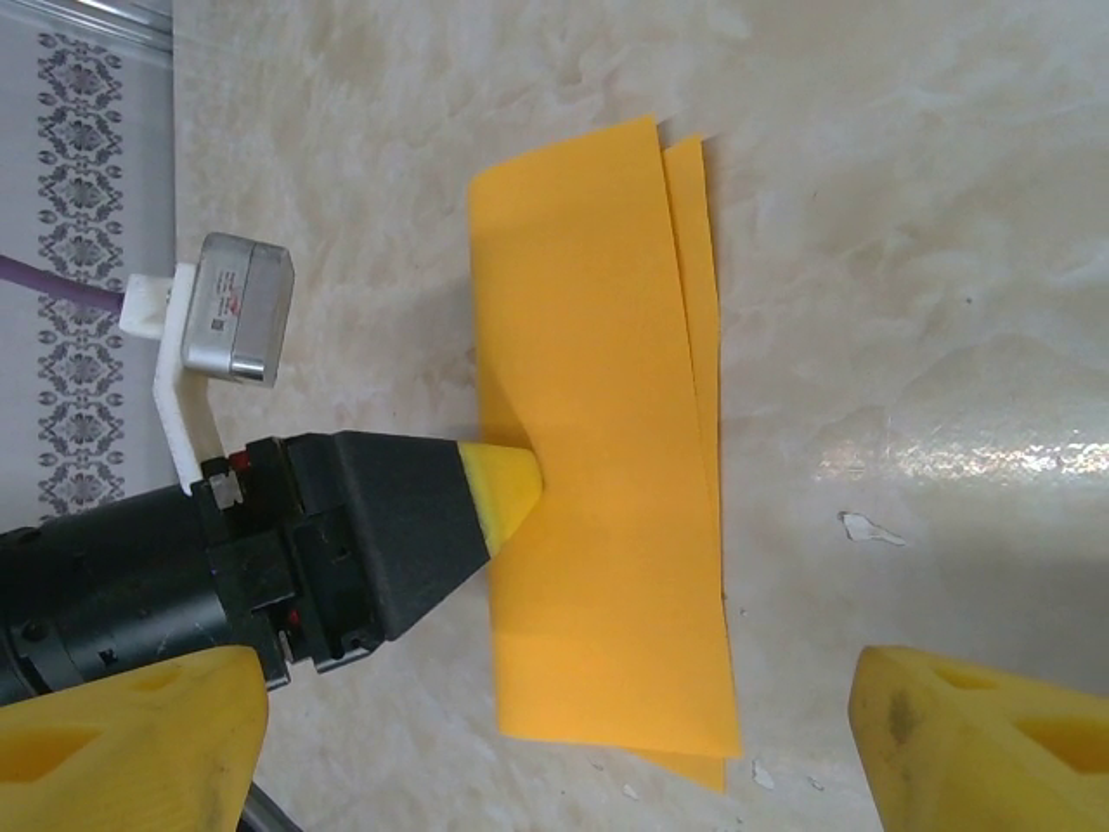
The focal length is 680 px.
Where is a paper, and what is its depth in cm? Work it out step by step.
Position in the image: (595, 371)
Opposite edges: (587, 138), (617, 744)
Size in the image = sqrt((617 - 587)^2 + (744 - 138)^2) = 607 px
Physical size: about 20.4 cm
Distance from the camera = focal length * physical size / size in the image = 680 * 20.4 / 607 = 22.9 cm
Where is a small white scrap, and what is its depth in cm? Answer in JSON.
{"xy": [856, 524], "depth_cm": 17.2}
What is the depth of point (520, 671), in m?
0.244
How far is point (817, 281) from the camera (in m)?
0.180
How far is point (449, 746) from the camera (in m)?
0.309
